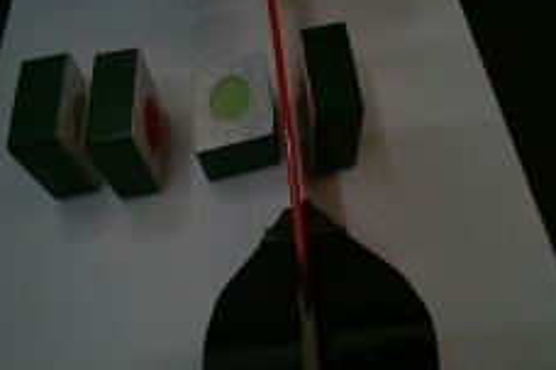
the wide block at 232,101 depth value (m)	0.15
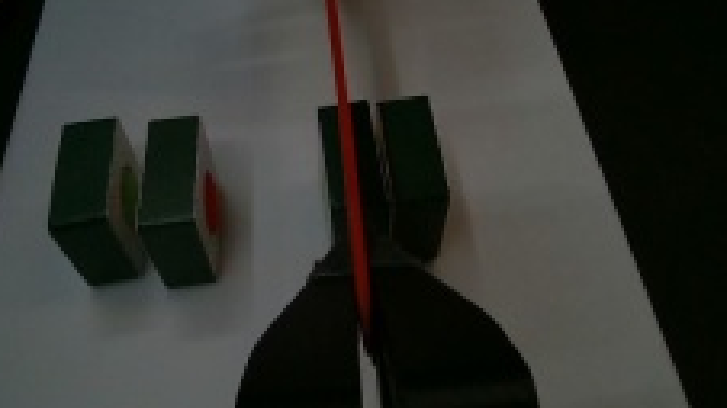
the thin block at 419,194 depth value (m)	0.16
